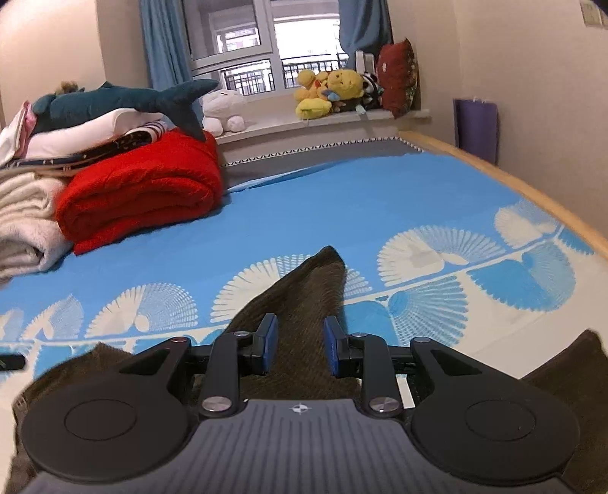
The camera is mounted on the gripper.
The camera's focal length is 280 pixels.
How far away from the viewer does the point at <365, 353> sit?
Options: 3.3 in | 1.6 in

3.3 in

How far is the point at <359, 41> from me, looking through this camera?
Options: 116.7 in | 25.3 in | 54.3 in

54.3 in

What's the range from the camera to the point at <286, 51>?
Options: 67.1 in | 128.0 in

67.1 in

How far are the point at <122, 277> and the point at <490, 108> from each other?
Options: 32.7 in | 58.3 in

58.3 in

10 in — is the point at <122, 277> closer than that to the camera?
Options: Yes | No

No

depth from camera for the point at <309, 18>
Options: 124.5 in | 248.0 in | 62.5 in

62.5 in

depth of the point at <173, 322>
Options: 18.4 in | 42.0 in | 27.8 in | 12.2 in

18.4 in

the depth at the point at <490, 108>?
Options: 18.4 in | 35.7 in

35.7 in

